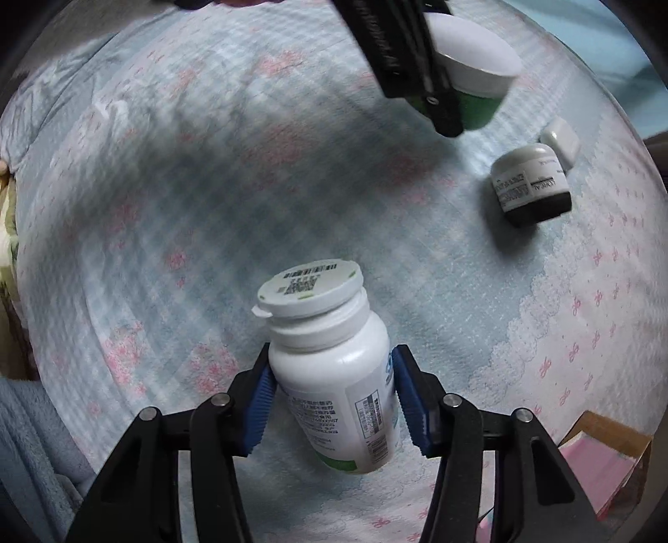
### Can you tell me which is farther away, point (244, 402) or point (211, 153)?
point (211, 153)

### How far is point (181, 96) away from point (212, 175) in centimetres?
11.8

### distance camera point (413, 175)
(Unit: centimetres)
15.1

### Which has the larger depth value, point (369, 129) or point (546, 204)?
point (369, 129)

